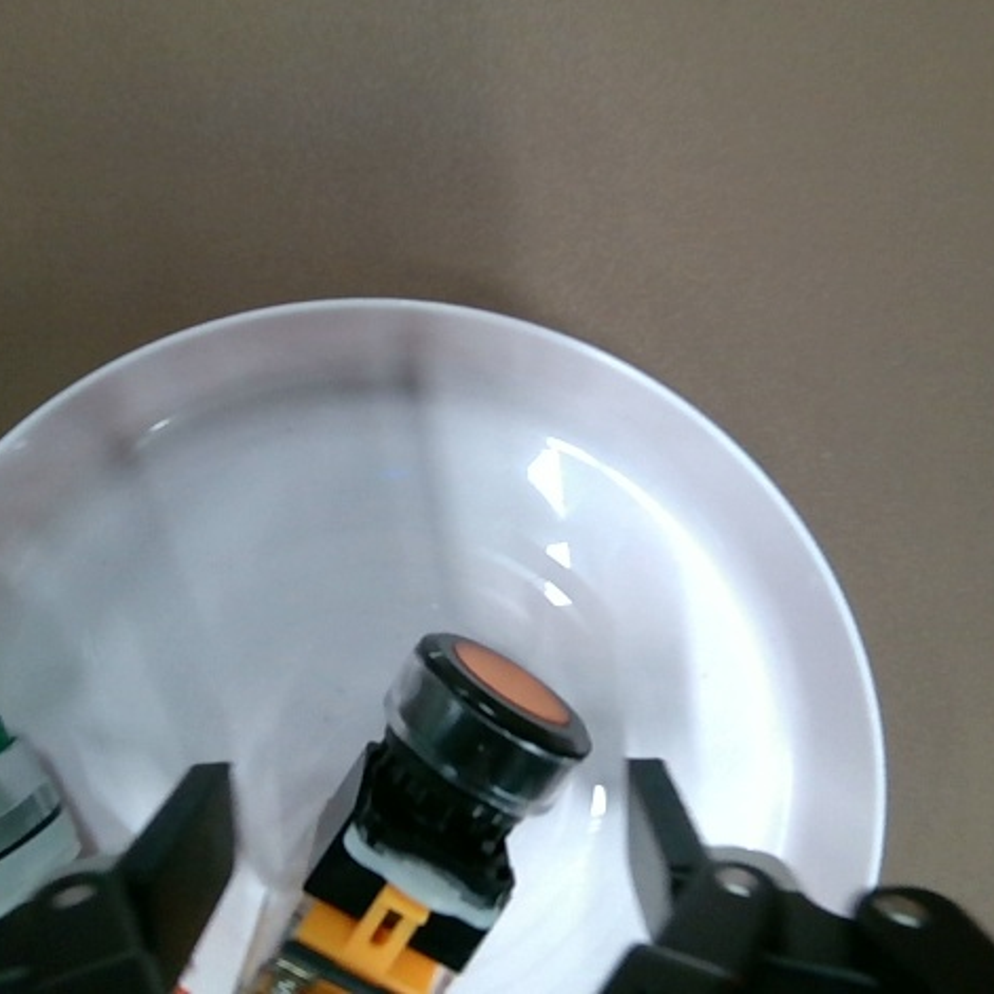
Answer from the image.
Question: vertical offset, wrist-cam image, gripper line to the plate located at 197,562
Answer: 48mm up

Question: How much do the fingers need to go left or right to get in line with the plate located at 197,562?
Answer: 41mm left

